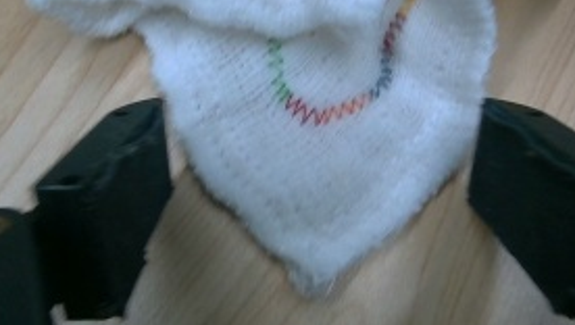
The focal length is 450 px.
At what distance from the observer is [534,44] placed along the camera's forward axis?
4.69 inches

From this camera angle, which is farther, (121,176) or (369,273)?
(369,273)

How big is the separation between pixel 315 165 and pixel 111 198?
0.048 m

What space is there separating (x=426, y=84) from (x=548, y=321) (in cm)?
5.8

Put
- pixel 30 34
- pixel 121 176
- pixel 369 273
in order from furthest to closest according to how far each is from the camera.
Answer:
pixel 30 34 > pixel 369 273 > pixel 121 176

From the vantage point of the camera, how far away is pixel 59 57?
11.7 cm

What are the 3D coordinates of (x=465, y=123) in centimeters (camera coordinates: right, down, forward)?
(4.2, -0.9, 10.6)

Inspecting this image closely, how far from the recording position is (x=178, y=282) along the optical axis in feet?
0.314

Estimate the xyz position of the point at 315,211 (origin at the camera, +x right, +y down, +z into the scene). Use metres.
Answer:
(0.006, 0.011, 0.099)

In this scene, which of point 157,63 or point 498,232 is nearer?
point 498,232

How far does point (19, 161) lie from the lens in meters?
0.106

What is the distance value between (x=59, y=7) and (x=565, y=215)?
11.1 centimetres

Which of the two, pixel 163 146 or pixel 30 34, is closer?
pixel 163 146

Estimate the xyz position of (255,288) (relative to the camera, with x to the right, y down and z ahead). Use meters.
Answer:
(-0.007, 0.026, 0.096)

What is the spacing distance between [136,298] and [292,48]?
65mm

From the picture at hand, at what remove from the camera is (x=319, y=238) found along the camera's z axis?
9.8cm

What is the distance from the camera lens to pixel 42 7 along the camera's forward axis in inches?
4.02

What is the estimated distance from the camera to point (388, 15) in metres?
0.110

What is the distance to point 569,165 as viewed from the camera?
6.9 centimetres

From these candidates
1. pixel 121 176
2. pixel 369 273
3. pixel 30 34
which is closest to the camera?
pixel 121 176

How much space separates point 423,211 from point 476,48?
41 millimetres

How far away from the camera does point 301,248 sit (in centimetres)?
9.7

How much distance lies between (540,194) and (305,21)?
0.194 ft
